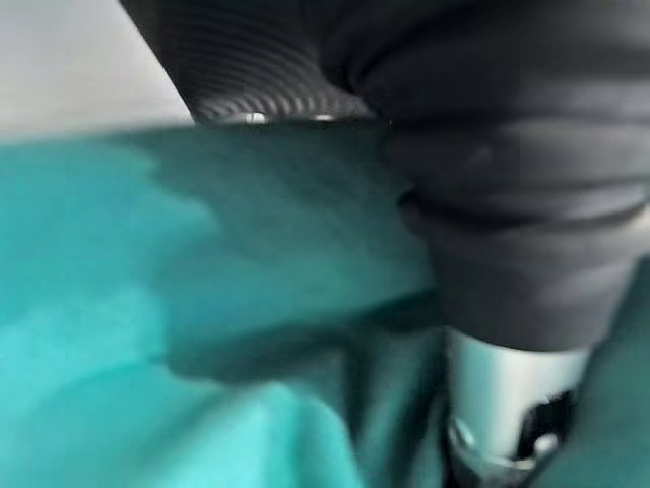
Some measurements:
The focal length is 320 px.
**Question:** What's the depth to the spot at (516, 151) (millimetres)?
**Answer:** 88

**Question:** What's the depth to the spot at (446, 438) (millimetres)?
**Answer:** 98

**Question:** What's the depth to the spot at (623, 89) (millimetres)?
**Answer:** 81

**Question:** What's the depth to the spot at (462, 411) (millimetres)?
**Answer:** 96

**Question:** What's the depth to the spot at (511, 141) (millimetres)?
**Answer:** 88

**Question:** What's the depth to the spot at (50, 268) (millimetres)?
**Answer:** 96

